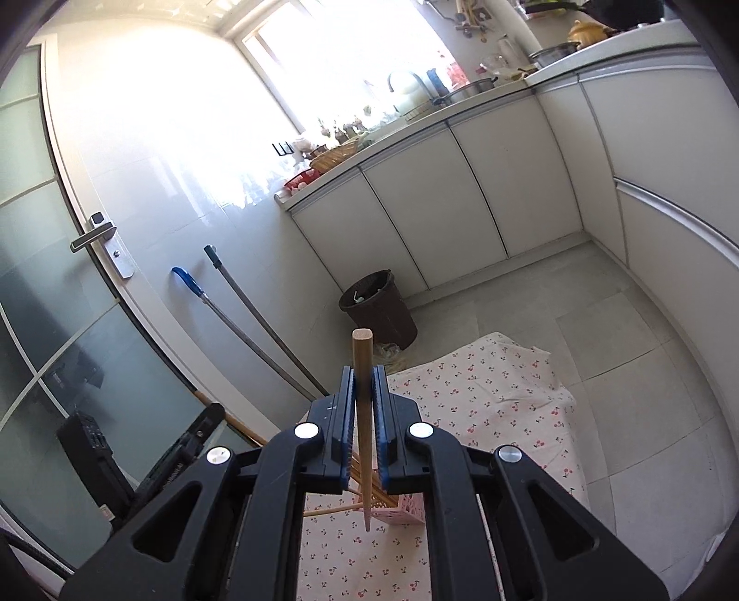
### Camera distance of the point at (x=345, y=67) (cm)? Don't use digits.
One hundred thirty centimetres

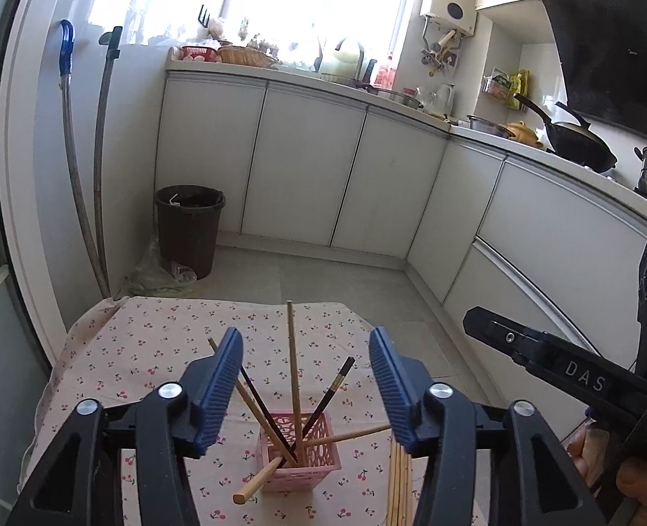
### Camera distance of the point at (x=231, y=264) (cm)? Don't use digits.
One hundred seventeen centimetres

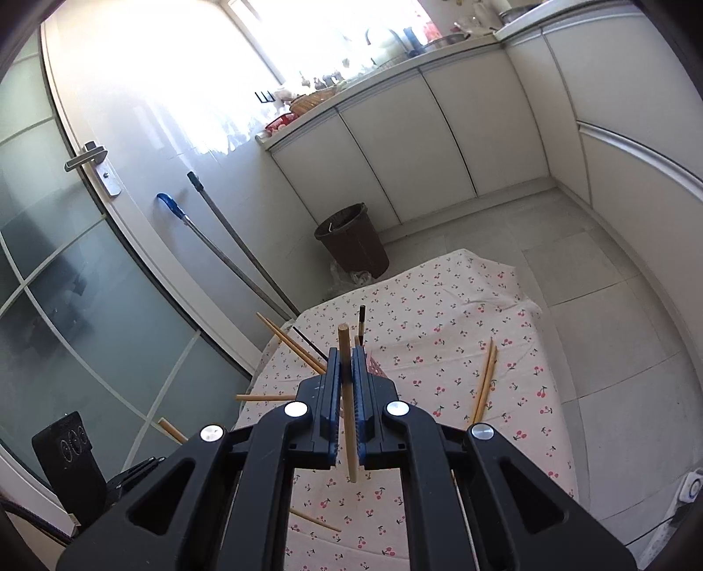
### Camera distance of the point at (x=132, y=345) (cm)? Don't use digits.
Forty-two centimetres

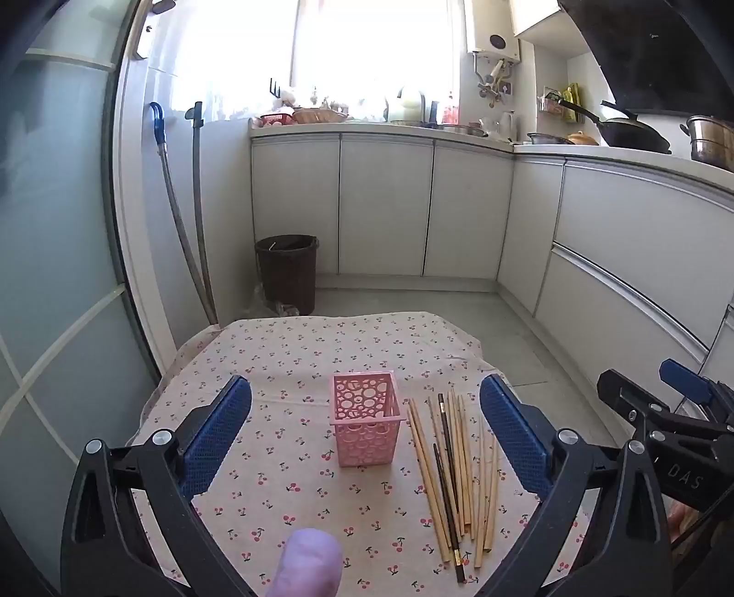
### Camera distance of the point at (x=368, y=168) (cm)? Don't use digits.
One hundred eleven centimetres

